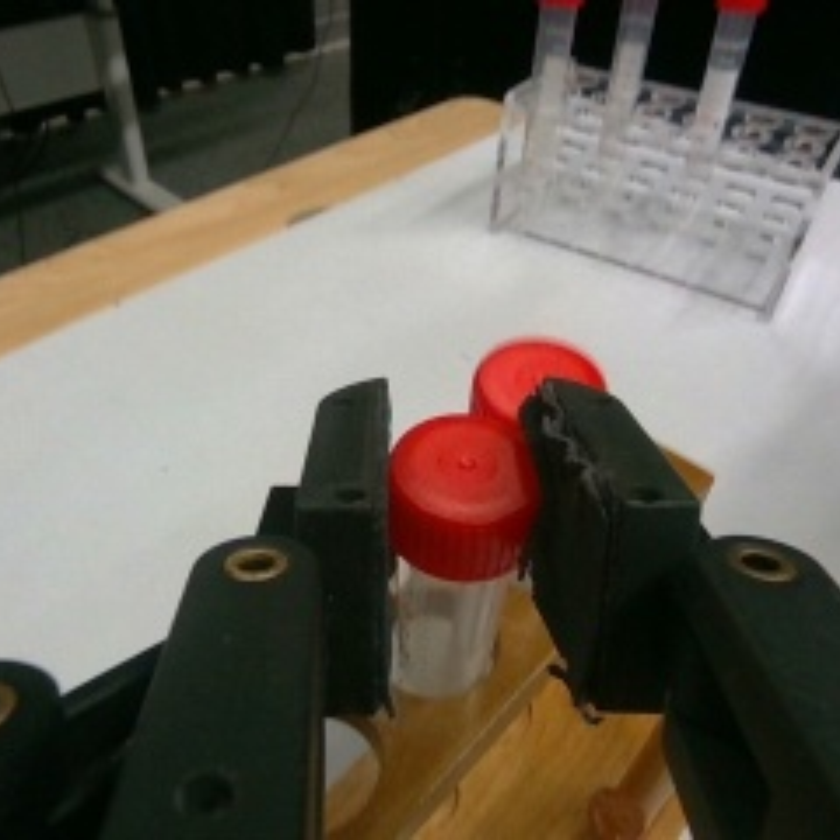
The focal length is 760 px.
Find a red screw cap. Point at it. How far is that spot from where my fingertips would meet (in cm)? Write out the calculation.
Where the fingertips would meet: at (456, 471), depth ≈ 11.4 cm
Red screw cap: at (460, 474), depth ≈ 8.6 cm
Ahead = object depth - fingertip depth = 8.6 - 11.4 = -2.8 cm
Right of the fingertips ≈ -0.2 cm
Down from the fingertips ≈ -0.2 cm
Distance = sqrt(ahead^2 + right^2 + down^2) = sqrt((-2.8)^2 + (-0.2)^2 + (-0.2)^2) = 2.8 cm
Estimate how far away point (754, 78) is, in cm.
87.5
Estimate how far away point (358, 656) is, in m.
0.078
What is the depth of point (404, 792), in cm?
11.6
